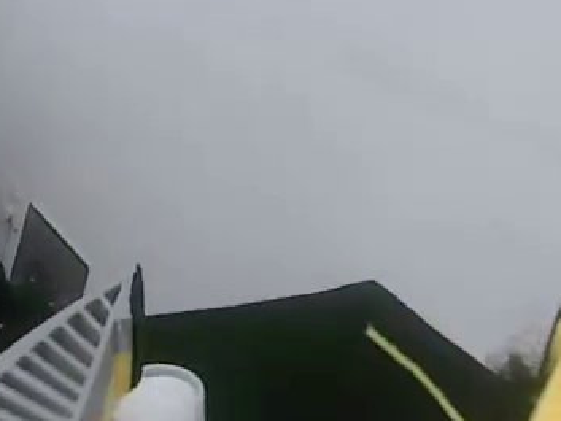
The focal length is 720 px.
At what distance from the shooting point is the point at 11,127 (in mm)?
1401

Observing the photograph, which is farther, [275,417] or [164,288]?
[164,288]

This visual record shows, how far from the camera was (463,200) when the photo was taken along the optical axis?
748mm

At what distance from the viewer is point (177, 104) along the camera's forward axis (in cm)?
105.0

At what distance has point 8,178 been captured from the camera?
4.672ft

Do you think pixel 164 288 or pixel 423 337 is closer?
pixel 423 337

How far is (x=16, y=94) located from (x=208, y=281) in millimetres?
646

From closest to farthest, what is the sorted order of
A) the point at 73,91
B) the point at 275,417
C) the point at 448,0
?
the point at 275,417 → the point at 448,0 → the point at 73,91

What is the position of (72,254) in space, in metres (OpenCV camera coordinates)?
(-0.373, 0.081, 1.280)

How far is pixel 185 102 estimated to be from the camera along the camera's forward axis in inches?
40.89

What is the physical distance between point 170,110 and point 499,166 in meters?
0.520

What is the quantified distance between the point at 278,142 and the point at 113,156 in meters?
0.374

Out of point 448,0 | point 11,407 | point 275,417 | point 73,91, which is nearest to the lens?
point 11,407

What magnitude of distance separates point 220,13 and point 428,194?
0.398 m

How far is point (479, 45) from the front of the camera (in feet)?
2.351

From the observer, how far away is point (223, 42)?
0.974m

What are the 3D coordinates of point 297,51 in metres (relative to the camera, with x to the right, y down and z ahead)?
(0.022, -0.195, 0.883)

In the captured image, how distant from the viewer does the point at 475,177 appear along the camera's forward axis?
736 mm

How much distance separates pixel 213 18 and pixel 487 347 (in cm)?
55.1

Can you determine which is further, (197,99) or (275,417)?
(197,99)

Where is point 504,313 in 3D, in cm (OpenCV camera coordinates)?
(21.3, 9.7, 72.5)

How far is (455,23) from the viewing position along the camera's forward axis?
73.3cm

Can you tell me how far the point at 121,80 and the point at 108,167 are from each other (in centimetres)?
14.8
